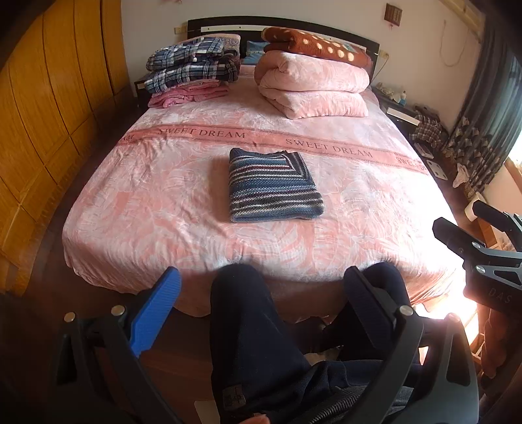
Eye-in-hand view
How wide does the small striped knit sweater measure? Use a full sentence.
From the image, the width of the small striped knit sweater is estimated at 25.0 cm.
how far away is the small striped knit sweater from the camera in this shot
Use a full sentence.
The estimated depth of the small striped knit sweater from the camera is 56.8 cm.
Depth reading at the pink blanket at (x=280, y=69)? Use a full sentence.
In this image, the depth of the pink blanket at (x=280, y=69) is roughly 77.2 cm.
